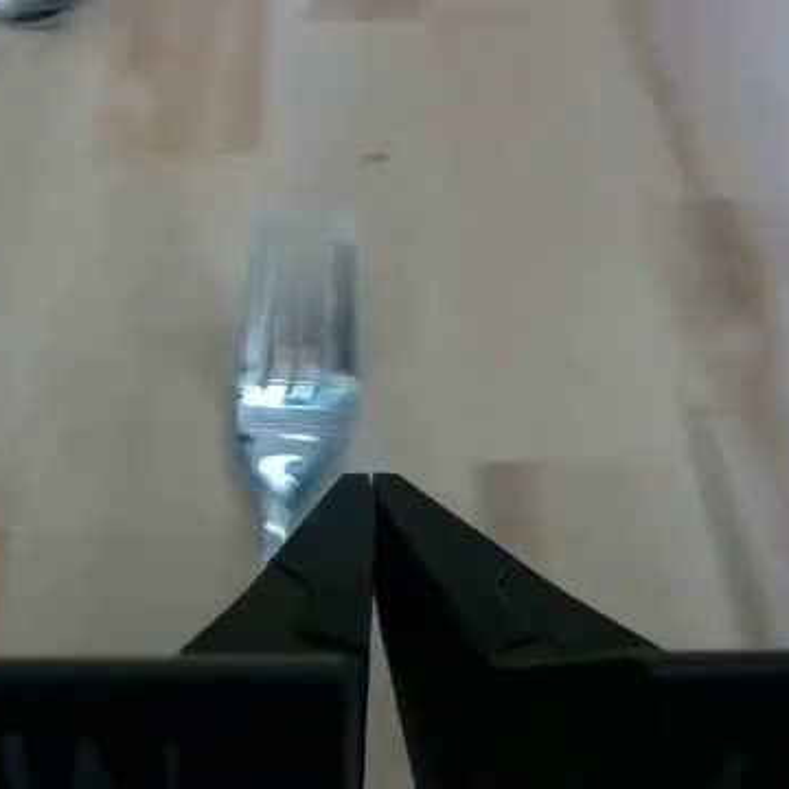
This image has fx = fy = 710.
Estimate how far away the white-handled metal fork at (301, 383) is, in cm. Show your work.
Actual size ≈ 2.4 cm
Edge pixels: (237, 383), (358, 383)
Apparent size = 358 - 237 = 121 px
Distance = focal length · actual size / apparent size = 710 · 2.4 / 121 = 14.1 cm
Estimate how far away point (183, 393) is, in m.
0.144
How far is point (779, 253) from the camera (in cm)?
15.5
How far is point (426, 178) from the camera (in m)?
0.167
